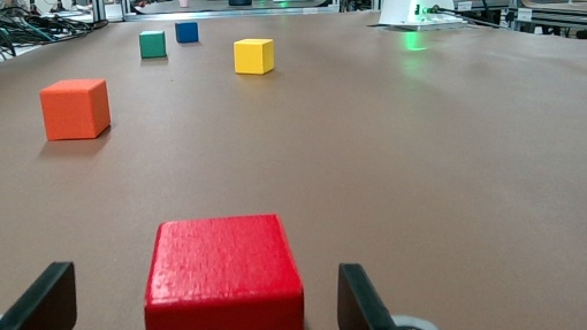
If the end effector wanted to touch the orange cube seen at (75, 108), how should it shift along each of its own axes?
14.2 cm to the left; 3.6 cm up; 26.0 cm forward
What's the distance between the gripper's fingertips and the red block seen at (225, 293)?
2.9 cm
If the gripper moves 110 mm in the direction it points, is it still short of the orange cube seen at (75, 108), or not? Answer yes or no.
yes
